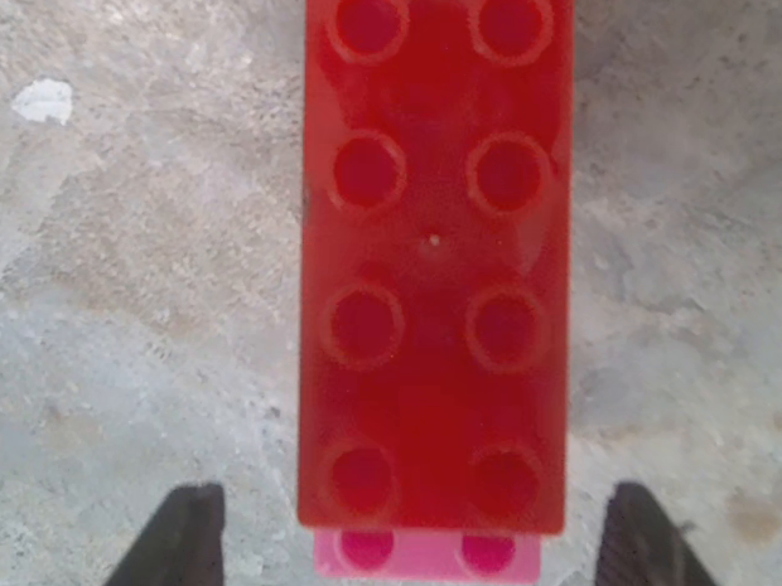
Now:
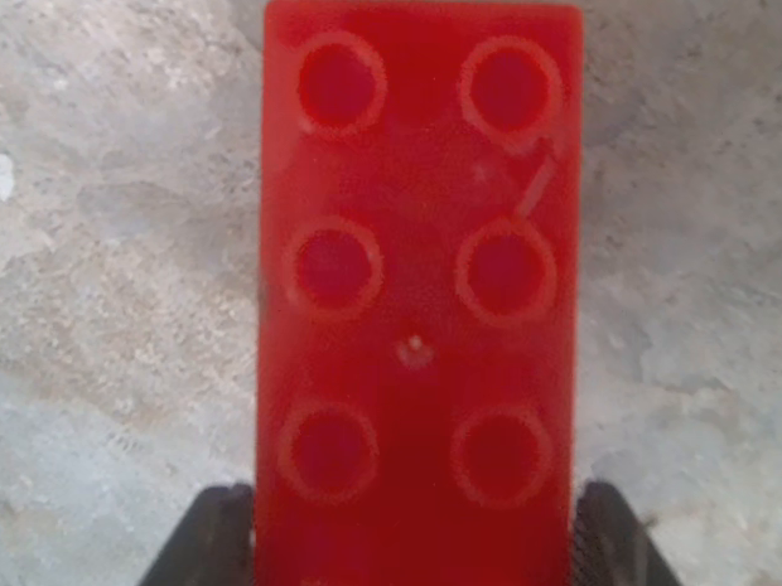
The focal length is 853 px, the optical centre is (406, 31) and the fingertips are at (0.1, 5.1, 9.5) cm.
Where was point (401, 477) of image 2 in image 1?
[422, 349]
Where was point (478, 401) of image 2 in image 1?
[488, 282]
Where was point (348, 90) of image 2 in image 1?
[377, 22]
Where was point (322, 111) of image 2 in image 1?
[355, 40]
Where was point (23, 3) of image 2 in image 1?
out of view
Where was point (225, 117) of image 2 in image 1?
[256, 50]
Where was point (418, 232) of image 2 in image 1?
[436, 142]
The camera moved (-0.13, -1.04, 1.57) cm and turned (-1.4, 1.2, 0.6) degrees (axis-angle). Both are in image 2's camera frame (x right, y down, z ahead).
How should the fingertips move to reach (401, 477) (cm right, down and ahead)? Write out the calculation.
Same point in image 1: (422, 349)
Lens distortion: small
Without the rotation = (422, 349) rotated by (1.4, -1.2, -0.6) degrees = (407, 325)
Parallax in y = 325 − 477 = -152 px
Pixels from centre = 325 − 31 = 294 px
Depth = (focal length × move down − pixels from centre × move ahead) / parallax = (853 × (-1.04) − 294 × 1.57) / (-152) = (-887.12 − 461.58) / (-152) = -1348.7 / (-152) = 8.9 cm
Right of the camera ≈ 0.0 cm
Down from the camera ≈ 4.3 cm
Offset = (right, down, depth) − fingertips = (0.0, 4.3, 8.9) − (0.1, 5.1, 9.5) = (-0.1, -0.8, -0.6) cm
Is that point where the fingertips would close? yes
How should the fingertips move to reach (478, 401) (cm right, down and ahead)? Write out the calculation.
Same point in image 1: (488, 282)
Lens distortion: small
Without the rotation = (488, 282) rotated by (1.4, -1.2, -0.6) degrees = (472, 258)
Parallax in y = 258 − 401 = -143 px
Pixels from centre = 258 − 31 = 227 px
Depth = (focal length × move down − pixels from centre × move ahead) / parallax = (853 × (-1.04) − 227 × 1.57) / (-143) = (-887.12 − 356.39) / (-143) = -1243.51 / (-143) = 8.7 cm
Right of the camera ≈ 0.7 cm
Down from the camera ≈ 3.5 cm
Offset = (right, down, depth) − fingertips = (0.7, 3.5, 8.7) − (0.1, 5.1, 9.5) = (0.6, -1.6, -0.8) cm
Is that point where the fingertips would close? maybe
